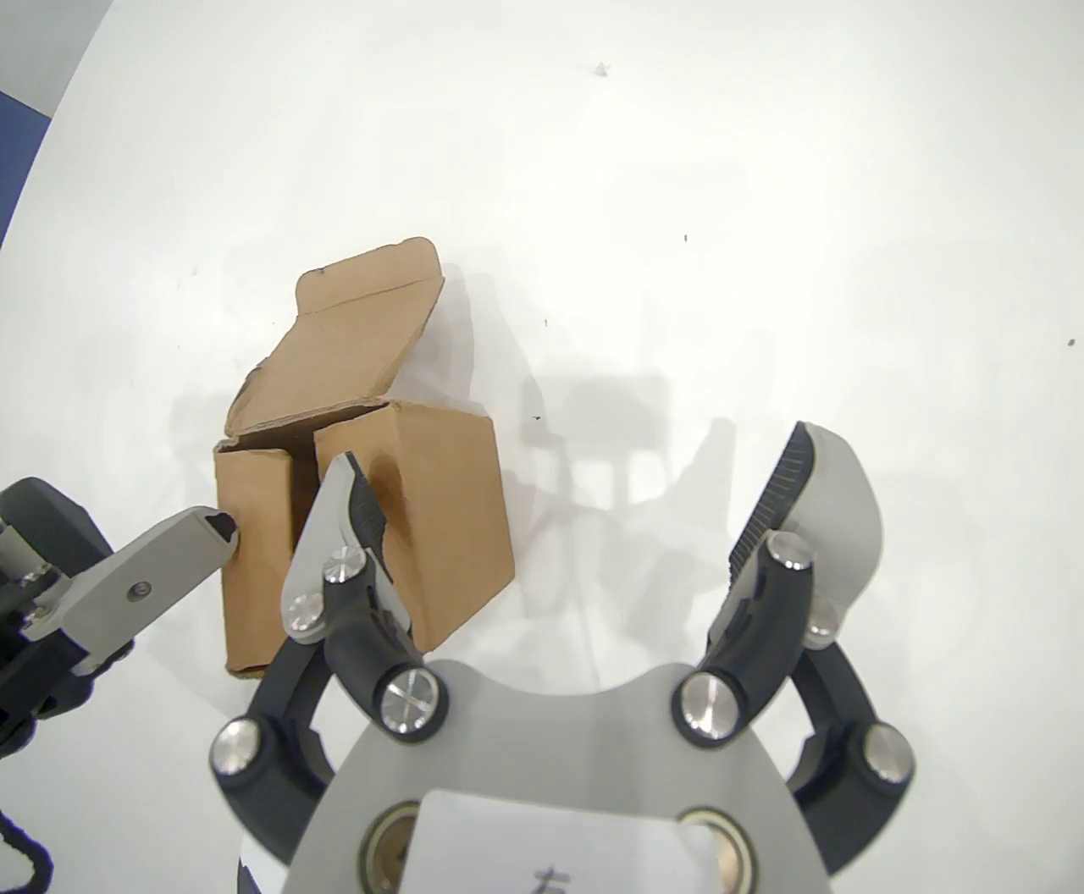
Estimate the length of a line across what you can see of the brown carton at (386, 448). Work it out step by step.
Real span: about 11.2 cm
Endpoints: (216, 470), (493, 435)
Apparent span = sqrt((493 - 216)^2 + (470 - 435)^2) = 279 px
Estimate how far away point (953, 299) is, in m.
0.17
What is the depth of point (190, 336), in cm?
24.9
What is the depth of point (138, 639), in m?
0.24
